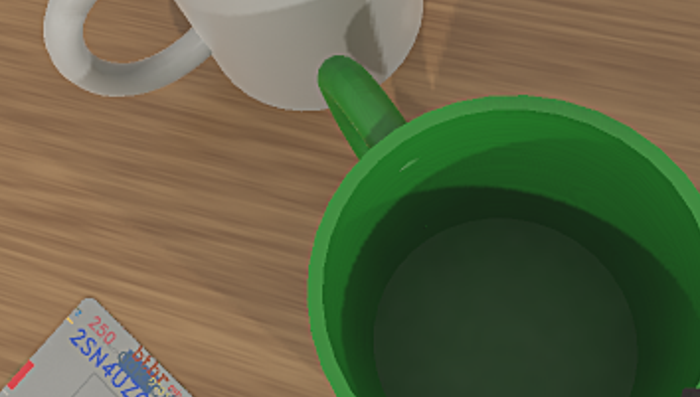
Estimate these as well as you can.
- How far would I have to move to get from the mug at pixel (515, 291) to the spot at pixel (40, 81) in a straight line? (in cm) Format: JSON
- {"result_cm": 17.0}
- What's the camera depth reading for the mug at pixel (515, 291)? (in cm) Format: JSON
- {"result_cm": 28.0}
- How far is the spot at pixel (258, 232) to the spot at pixel (121, 184)? (in cm) Format: JSON
- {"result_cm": 4.9}
- how far away is the spot at pixel (258, 232) from the camera in this shot
(in cm) Format: JSON
- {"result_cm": 29.7}
- Compute the depth of the spot at pixel (40, 81) in camera coordinates. (in cm) Format: JSON
- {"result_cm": 32.0}
- What's the camera's distance to the spot at pixel (151, 18)? (in cm) Format: JSON
- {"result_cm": 32.1}
- what depth is the spot at pixel (121, 184) at
(in cm) Format: JSON
- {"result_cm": 30.7}
